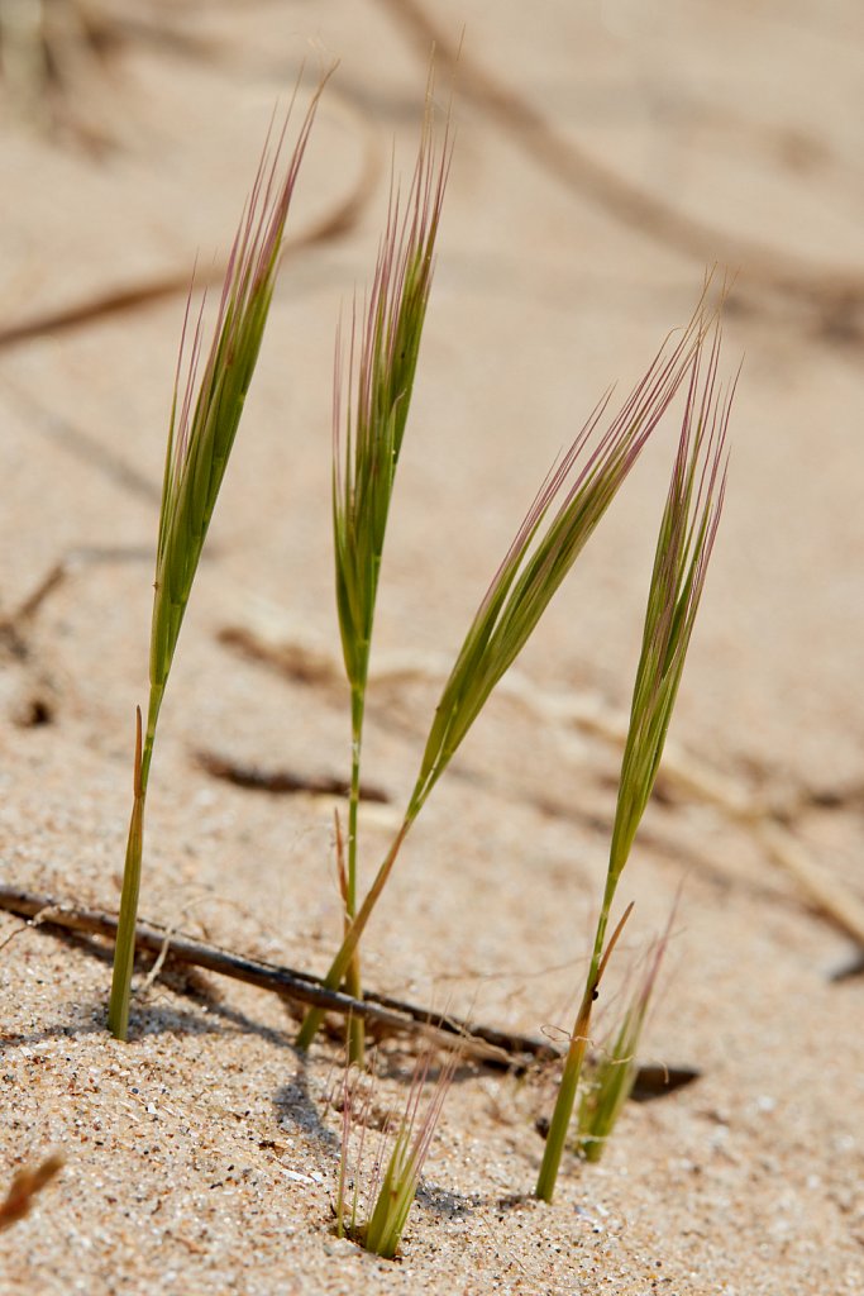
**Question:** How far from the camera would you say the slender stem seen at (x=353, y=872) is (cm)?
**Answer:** 21.1 centimeters

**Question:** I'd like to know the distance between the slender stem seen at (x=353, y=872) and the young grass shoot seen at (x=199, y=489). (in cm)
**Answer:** 4.6 centimeters

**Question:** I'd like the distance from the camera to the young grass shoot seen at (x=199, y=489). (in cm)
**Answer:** 19.2 centimeters

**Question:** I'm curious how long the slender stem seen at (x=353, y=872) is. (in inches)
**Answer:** 1.6 inches

